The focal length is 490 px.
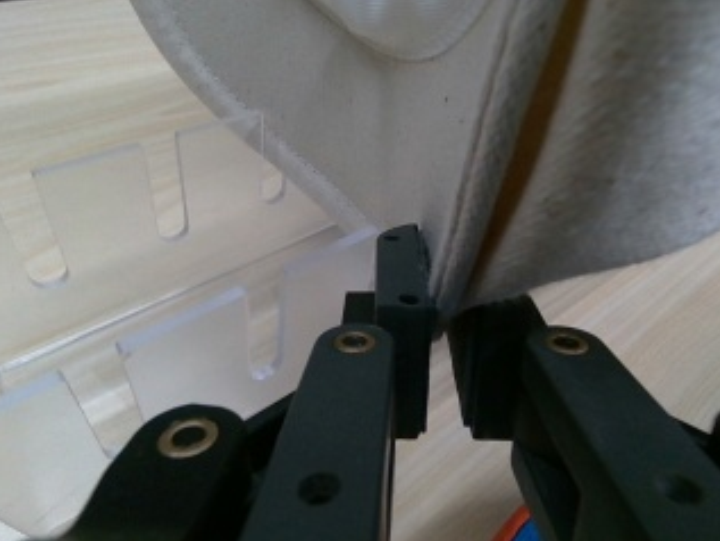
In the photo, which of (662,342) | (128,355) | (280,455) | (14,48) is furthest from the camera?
(14,48)

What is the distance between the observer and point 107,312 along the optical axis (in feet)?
0.607

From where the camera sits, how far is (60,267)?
178 millimetres

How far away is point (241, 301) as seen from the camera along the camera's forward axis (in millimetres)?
119

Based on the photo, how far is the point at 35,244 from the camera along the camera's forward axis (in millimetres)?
186

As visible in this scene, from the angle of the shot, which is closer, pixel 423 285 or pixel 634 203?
pixel 634 203

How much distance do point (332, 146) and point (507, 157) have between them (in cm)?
9.7

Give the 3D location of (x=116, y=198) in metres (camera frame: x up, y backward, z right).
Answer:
(0.022, -0.157, -0.074)

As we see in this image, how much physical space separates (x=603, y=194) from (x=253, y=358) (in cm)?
9.8

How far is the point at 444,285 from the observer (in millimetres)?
89

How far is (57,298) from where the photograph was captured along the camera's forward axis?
16.9 centimetres

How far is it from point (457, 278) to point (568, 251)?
0.066ft

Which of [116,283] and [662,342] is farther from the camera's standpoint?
[662,342]

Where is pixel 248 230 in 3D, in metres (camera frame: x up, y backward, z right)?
(0.016, -0.199, -0.043)

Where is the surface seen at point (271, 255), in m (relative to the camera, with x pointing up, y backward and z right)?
(0.006, -0.214, -0.037)

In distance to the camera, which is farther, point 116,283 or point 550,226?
point 116,283

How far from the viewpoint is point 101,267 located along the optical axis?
0.555 ft

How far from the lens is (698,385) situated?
0.187m

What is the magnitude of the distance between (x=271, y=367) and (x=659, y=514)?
4.30 inches

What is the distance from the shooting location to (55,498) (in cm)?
12.8

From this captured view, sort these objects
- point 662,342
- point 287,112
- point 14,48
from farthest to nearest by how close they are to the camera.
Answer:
point 14,48
point 662,342
point 287,112

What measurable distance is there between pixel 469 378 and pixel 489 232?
0.026m
